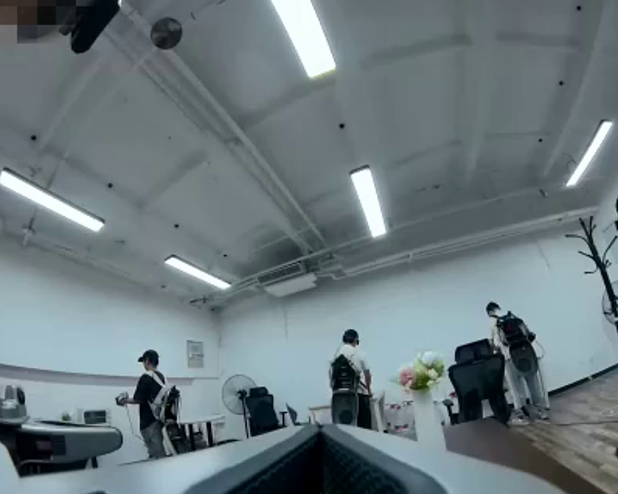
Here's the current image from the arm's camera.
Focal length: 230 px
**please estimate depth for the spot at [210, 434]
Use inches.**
100 in

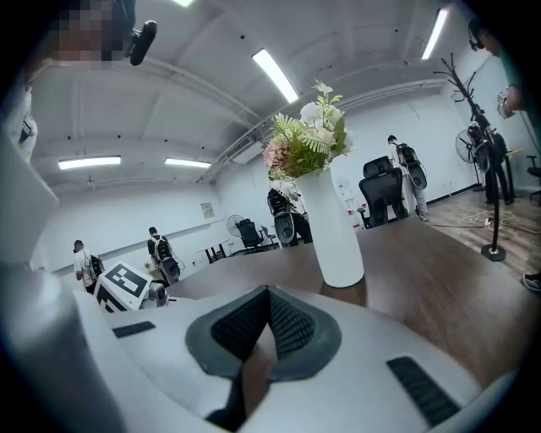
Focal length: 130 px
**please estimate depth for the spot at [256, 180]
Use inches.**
150 in

